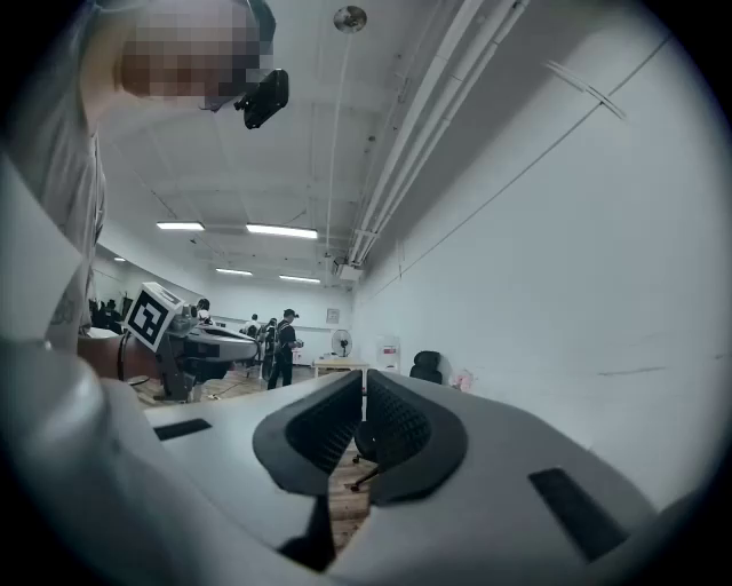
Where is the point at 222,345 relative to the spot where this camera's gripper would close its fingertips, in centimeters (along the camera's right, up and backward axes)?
(-17.2, -1.6, -6.6)

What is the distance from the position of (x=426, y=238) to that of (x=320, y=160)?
1951mm

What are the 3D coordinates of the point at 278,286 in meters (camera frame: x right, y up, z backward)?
(-2.762, 0.081, -5.065)

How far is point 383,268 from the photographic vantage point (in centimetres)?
316.4

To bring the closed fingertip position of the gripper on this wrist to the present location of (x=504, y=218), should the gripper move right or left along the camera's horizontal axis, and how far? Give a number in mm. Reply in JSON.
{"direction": "right", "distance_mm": 871}

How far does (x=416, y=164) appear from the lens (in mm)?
1352

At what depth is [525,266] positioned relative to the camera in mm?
743

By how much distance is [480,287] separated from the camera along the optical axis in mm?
1063

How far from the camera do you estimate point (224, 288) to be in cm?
468.8

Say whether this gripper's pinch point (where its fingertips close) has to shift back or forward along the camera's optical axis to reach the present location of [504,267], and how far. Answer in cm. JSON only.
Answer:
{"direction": "forward", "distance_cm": 77.2}

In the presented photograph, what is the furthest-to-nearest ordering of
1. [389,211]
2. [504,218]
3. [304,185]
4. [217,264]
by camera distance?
1. [217,264]
2. [304,185]
3. [389,211]
4. [504,218]

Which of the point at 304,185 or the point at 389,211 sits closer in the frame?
the point at 389,211

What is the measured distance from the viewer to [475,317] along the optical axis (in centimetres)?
108.6

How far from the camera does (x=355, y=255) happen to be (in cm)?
340.0

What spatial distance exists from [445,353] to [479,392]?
449mm

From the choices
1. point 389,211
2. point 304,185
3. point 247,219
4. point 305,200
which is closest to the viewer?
point 389,211

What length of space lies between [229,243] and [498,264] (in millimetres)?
5595

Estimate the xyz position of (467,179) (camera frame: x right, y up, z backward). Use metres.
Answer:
(0.838, 0.921, -1.185)

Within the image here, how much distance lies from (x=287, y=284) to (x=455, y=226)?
5004 millimetres

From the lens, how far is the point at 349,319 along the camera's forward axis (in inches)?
207.40

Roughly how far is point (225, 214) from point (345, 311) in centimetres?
410.6

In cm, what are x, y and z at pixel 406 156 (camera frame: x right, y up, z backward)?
(36.7, 123.2, -135.1)

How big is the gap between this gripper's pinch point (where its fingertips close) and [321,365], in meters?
3.266

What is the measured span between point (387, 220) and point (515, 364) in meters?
2.048

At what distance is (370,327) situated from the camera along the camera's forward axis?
371.8 centimetres

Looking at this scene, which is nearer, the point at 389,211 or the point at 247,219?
the point at 389,211
